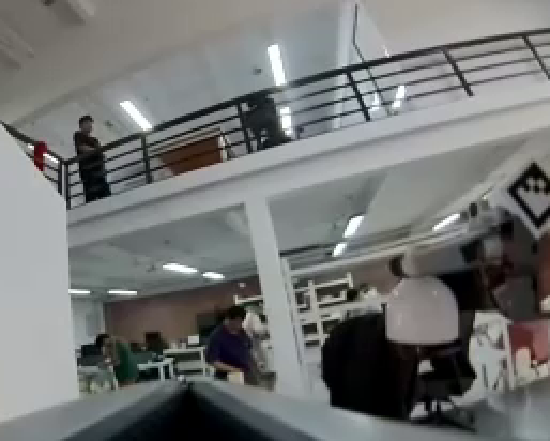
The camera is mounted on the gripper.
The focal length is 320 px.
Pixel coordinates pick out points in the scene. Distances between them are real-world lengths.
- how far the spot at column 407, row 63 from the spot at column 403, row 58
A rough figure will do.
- The distance from the spot at column 407, row 63 to the spot at column 403, row 58 is 0.1 meters.
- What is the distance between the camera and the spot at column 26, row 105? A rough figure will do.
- From the lens, the spot at column 26, row 105 is about 4.2 meters away.
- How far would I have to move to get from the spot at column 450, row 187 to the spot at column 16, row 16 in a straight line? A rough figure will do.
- Straight-line distance, the spot at column 450, row 187 to the spot at column 16, row 16: 7.2 meters.
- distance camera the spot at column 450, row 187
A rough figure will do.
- The estimated depth of the spot at column 450, row 187 from the camera is 4.6 meters.
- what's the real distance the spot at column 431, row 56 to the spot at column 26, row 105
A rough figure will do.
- The straight-line distance between the spot at column 431, row 56 and the spot at column 26, row 105 is 6.2 meters.
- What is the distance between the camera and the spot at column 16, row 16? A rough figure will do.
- The camera sees the spot at column 16, row 16 at a depth of 3.6 meters.
